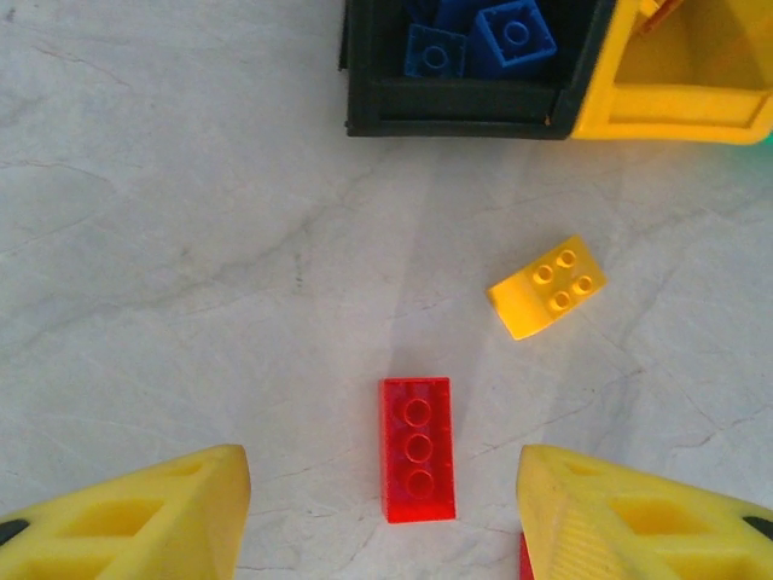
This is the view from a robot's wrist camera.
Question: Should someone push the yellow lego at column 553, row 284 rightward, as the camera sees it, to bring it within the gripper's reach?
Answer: No.

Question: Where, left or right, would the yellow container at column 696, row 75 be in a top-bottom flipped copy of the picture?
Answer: Right.

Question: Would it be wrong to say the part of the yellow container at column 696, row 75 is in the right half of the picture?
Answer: No.

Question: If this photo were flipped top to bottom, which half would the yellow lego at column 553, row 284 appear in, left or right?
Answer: Right.

